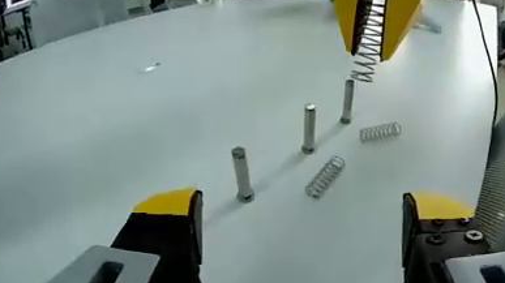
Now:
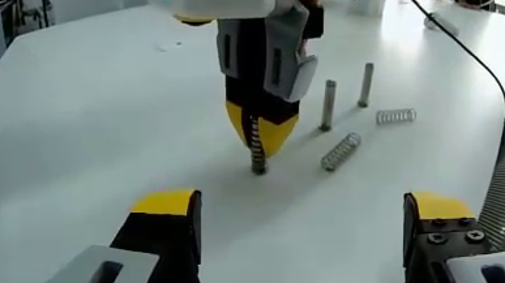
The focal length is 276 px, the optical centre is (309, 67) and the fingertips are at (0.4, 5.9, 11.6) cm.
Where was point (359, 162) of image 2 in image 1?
[345, 181]
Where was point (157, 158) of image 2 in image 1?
[148, 188]
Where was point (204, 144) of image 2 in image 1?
[194, 167]
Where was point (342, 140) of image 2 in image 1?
[325, 164]
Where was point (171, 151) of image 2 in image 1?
[161, 180]
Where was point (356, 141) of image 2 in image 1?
[340, 164]
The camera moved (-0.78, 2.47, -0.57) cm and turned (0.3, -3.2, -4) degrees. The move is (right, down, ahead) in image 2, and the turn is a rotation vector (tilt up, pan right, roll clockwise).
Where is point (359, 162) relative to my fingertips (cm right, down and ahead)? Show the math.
Match in image 1: (345, 181)
Lens distortion: too large to triangulate
Estimated depth: about 25.9 cm
Right of the camera: about 4.9 cm
Down from the camera: about 9.4 cm
Offset = (right, down, depth) - fingertips = (4.9, 9.4, 25.9) - (0.4, 5.9, 11.6) = (4.5, 3.5, 14.3) cm
Between the fingers? no
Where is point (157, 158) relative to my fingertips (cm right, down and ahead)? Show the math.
Match in image 1: (148, 188)
Lens distortion: too large to triangulate
Estimated depth: about 23.5 cm
Right of the camera: about -15.3 cm
Down from the camera: about 9.2 cm
Offset = (right, down, depth) - fingertips = (-15.3, 9.2, 23.5) - (0.4, 5.9, 11.6) = (-15.7, 3.3, 11.9) cm
Between the fingers? no
